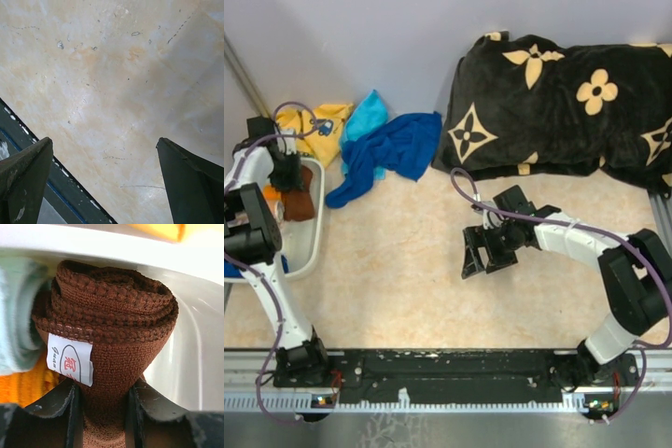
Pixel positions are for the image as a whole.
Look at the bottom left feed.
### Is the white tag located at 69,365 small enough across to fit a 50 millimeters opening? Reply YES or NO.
YES

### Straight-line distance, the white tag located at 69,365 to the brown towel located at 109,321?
Around 27 millimeters, point to point.

